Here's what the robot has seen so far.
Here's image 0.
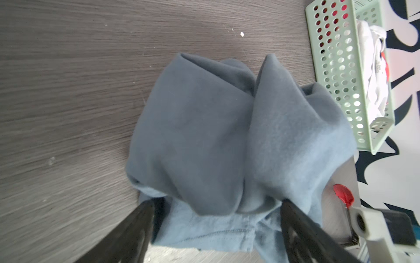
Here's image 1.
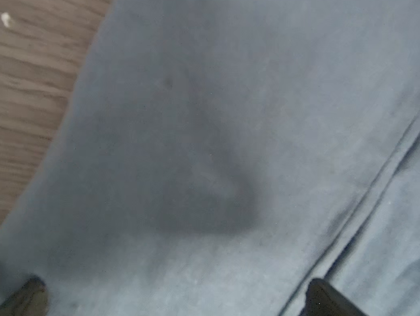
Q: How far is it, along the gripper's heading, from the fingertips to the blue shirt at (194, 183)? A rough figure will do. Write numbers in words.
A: One inch
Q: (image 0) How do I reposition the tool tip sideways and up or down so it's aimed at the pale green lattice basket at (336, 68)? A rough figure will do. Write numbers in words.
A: Right by ten inches, up by two inches
